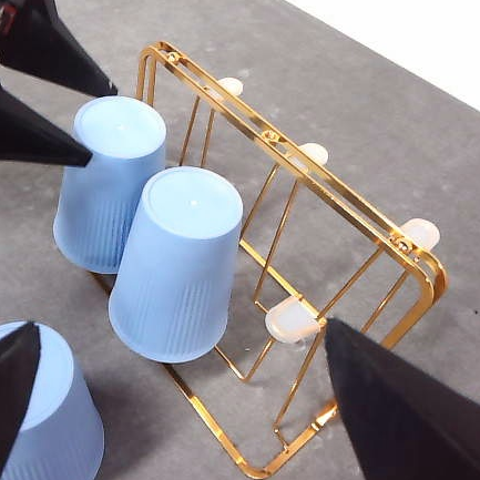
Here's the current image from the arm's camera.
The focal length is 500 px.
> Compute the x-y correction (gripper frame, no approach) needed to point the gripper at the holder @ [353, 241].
right by 158 millimetres; down by 118 millimetres
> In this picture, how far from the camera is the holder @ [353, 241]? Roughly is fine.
roughly 467 millimetres
